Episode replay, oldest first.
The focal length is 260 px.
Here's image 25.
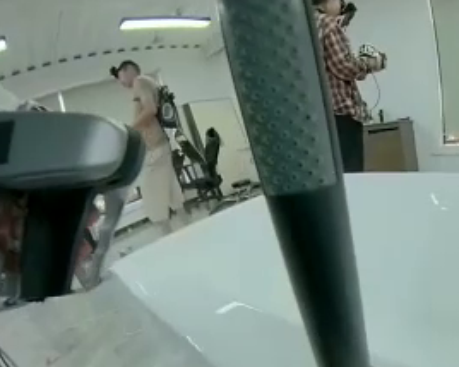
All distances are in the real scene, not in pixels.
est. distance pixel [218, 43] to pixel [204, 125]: 5.5 ft
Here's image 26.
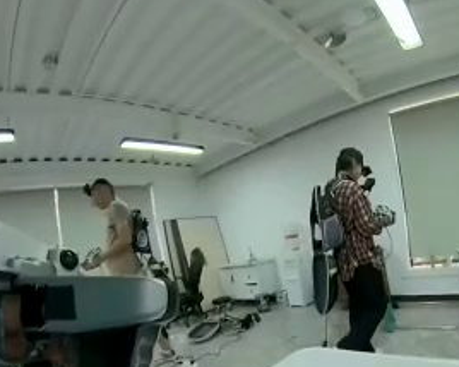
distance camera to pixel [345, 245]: 5.2 ft
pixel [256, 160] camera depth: 16.8 ft
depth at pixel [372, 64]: 10.0 ft
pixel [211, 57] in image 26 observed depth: 9.8 ft
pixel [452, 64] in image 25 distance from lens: 8.4 ft
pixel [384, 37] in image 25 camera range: 10.3 ft
